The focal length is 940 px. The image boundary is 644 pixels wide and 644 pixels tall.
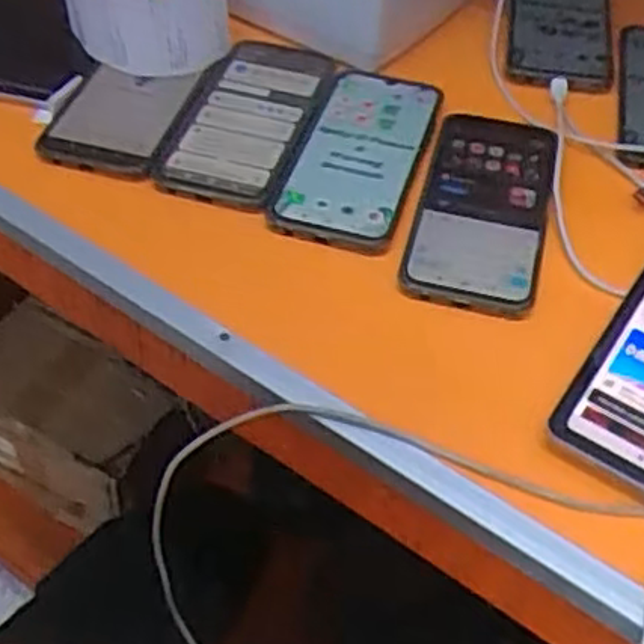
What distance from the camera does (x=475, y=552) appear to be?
0.472 metres

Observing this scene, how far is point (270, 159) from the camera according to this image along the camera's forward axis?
61.2 centimetres

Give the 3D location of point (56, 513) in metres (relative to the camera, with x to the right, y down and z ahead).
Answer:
(-0.333, 0.240, 1.190)

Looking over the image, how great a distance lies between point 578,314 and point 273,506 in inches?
17.16

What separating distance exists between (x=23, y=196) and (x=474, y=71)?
32.4 cm

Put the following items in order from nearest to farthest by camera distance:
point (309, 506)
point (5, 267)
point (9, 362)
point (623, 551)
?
point (623, 551)
point (5, 267)
point (309, 506)
point (9, 362)

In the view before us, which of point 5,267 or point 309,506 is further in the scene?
point 309,506

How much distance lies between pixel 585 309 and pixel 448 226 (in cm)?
10.0

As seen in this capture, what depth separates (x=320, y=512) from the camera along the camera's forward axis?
34.40 inches

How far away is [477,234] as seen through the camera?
1.888 ft

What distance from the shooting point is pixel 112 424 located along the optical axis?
1.097 meters

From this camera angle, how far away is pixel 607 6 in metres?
0.735

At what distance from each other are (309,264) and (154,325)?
10.0 centimetres

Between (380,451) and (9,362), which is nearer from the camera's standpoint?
(380,451)

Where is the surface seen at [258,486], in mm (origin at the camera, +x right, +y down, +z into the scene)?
(-59, 152, 877)

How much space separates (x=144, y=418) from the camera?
1102 millimetres

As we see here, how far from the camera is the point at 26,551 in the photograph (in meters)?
1.164

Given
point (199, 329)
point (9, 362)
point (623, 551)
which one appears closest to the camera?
point (623, 551)

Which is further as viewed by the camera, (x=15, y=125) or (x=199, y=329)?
(x=15, y=125)

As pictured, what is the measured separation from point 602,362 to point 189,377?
0.230m

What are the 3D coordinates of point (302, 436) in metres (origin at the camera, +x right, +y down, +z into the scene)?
(-0.010, 0.061, 0.500)

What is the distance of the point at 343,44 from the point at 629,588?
44.6 cm

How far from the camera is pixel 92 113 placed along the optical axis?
62.5cm
